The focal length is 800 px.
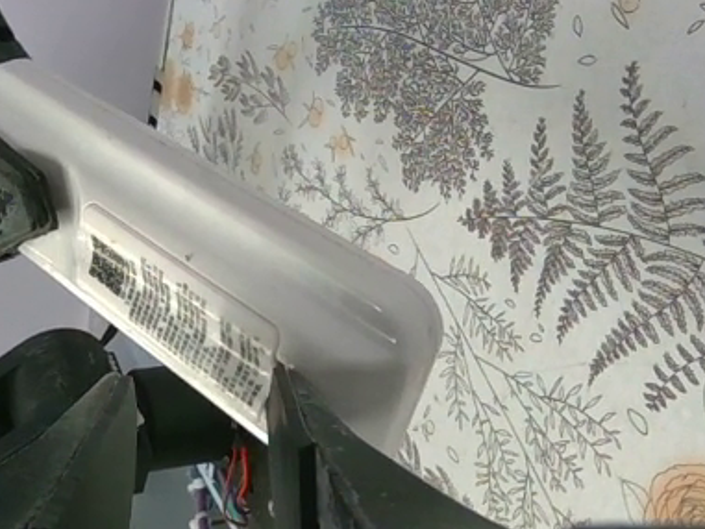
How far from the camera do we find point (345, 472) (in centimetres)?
9.4

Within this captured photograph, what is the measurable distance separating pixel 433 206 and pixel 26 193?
0.203 metres

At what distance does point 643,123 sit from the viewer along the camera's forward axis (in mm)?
262

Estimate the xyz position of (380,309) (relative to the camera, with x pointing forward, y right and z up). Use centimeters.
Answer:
(14.2, 0.4, -0.8)

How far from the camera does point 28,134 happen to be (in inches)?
6.81

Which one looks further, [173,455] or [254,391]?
[173,455]

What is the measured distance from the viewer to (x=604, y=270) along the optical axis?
276mm

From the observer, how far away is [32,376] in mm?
413

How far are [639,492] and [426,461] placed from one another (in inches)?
4.02

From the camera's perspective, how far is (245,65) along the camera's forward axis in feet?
1.556

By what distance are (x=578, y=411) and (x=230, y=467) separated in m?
0.262

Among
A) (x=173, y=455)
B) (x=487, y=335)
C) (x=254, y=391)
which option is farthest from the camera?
(x=173, y=455)

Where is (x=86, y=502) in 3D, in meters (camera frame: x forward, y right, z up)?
(0.086, -0.030, -0.027)

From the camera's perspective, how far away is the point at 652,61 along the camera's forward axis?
10.18 inches

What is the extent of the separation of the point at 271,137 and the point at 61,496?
1.257ft

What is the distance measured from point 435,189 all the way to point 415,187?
0.50 inches

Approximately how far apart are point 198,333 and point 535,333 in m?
0.168

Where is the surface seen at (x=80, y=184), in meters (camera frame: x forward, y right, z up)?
(0.169, -0.060, 0.018)

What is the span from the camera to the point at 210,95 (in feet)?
1.692

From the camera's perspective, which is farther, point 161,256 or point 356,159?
point 356,159

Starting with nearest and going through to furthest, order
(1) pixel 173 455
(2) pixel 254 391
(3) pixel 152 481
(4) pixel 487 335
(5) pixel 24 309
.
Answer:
(2) pixel 254 391 < (4) pixel 487 335 < (1) pixel 173 455 < (3) pixel 152 481 < (5) pixel 24 309

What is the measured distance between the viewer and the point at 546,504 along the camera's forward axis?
0.978ft

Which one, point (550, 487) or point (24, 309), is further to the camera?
point (24, 309)
